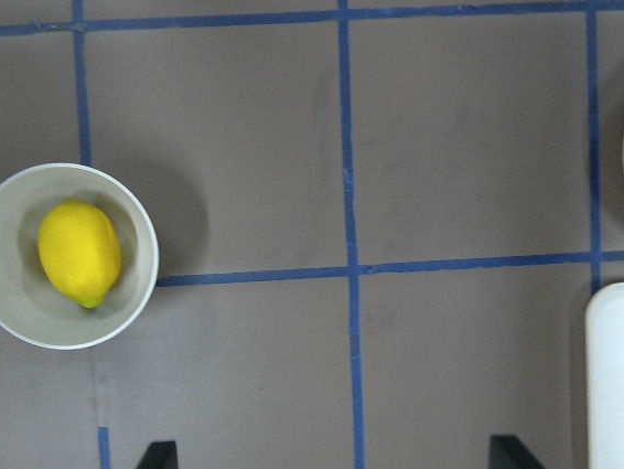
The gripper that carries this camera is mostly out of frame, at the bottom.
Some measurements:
Q: How far does the hand have to reach forward to get level with the yellow lemon @ (77, 242) in centimeters?
A: Roughly 27cm.
Q: Sideways, where's the yellow lemon @ (77, 242) compared to the fingertips in centimeters?
A: Left by 19cm.
